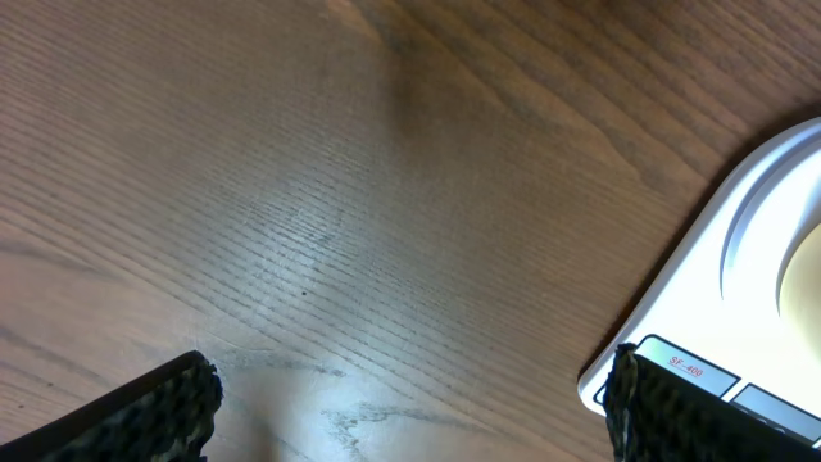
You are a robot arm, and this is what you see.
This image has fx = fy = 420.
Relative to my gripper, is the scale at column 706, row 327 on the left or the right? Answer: Right
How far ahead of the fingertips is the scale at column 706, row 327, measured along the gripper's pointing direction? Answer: 4.4 inches
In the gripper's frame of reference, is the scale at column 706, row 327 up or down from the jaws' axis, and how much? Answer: Down: 3.0 inches
